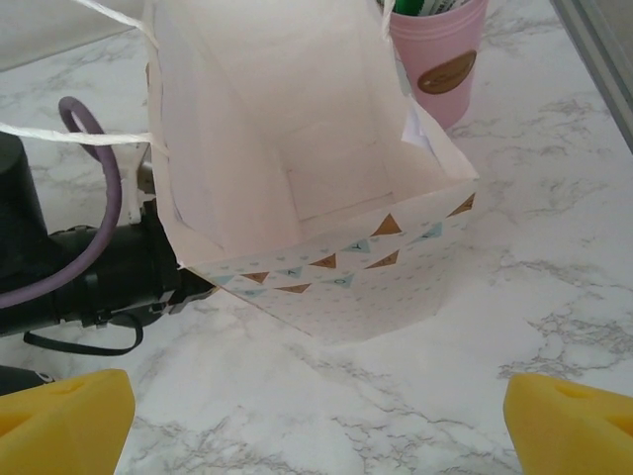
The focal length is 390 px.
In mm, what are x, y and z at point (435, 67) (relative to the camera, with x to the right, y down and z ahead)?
(108, -156, 349)

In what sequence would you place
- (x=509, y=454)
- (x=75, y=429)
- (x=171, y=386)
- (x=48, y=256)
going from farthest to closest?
(x=171, y=386) → (x=509, y=454) → (x=48, y=256) → (x=75, y=429)

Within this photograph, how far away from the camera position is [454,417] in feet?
1.11

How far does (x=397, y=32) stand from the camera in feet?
1.06

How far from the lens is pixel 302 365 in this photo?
38.3 cm

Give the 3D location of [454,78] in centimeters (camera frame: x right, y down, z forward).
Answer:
(13.1, -15.4, 36.8)

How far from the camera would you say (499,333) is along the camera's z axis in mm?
353

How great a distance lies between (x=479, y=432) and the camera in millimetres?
329

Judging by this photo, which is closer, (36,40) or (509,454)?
(509,454)

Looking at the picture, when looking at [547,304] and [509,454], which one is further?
[547,304]

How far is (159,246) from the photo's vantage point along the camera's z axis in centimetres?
23.6

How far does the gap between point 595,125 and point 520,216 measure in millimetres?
131

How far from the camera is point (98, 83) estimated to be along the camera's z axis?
606 millimetres

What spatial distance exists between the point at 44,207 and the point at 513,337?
60.4cm

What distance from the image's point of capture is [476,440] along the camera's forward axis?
328 mm

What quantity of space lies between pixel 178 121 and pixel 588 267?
36.8 centimetres

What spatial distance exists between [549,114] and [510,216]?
129 mm
